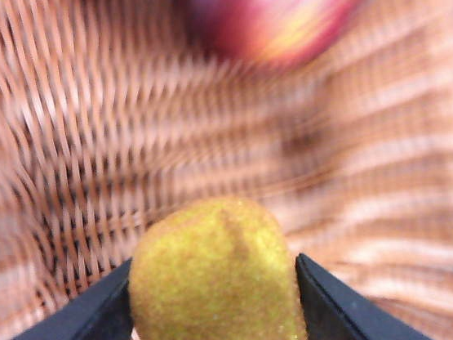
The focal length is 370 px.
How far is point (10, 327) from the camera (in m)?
0.141
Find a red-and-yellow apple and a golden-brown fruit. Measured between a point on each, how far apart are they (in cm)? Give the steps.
Red-and-yellow apple: at (274, 17), depth ≈ 11.4 cm
Golden-brown fruit: at (218, 286), depth ≈ 9.6 cm
Offset across the image ≈ 7.9 cm
Depth offset = 11.4 - 9.6 = 1.8 cm
Total distance = √(offset across the image² + depth offset²) = √(7.9² + 1.8²) = 8.1 cm
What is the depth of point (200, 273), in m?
0.097
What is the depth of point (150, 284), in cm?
9.5
